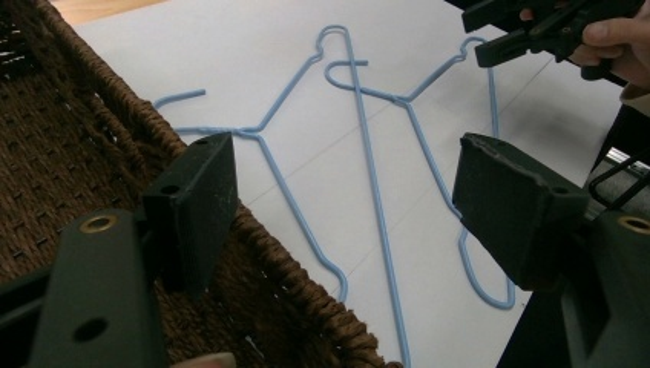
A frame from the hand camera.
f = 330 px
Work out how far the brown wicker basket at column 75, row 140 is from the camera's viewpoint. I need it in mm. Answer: 261 millimetres.
